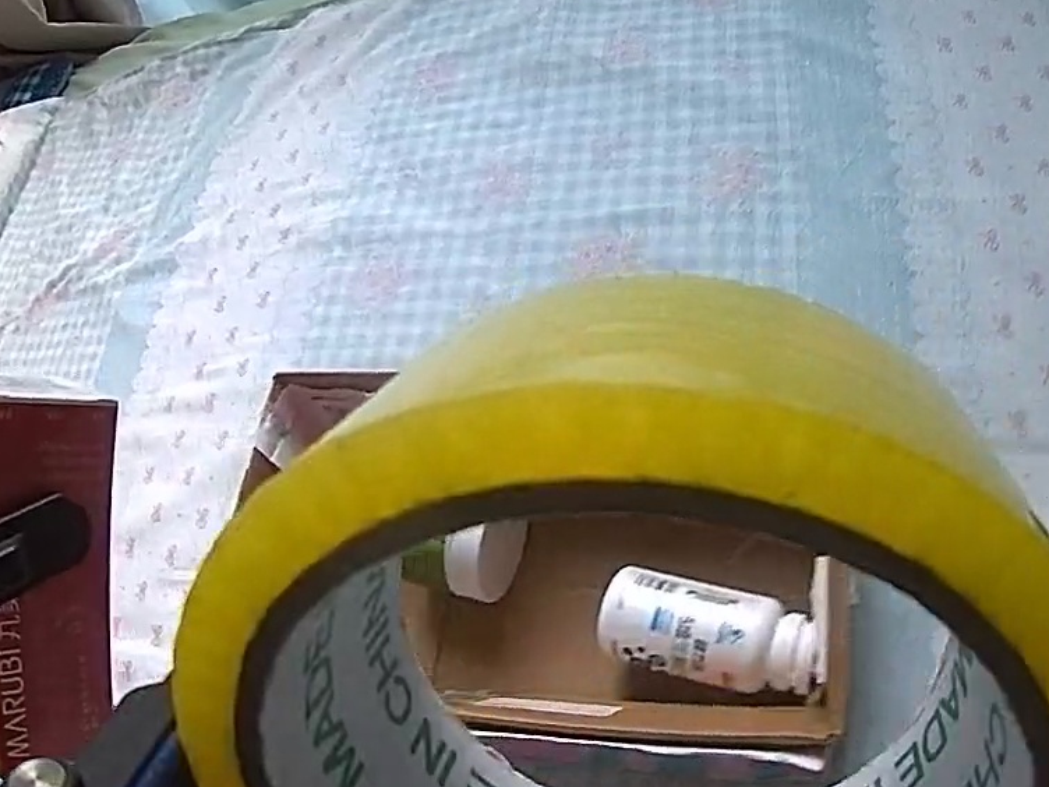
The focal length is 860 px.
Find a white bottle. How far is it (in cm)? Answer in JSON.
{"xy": [703, 634], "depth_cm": 39.0}
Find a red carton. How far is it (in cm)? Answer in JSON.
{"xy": [29, 678], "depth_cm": 16.9}
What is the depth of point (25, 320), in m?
0.72
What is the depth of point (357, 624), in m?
0.10
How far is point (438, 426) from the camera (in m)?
0.06
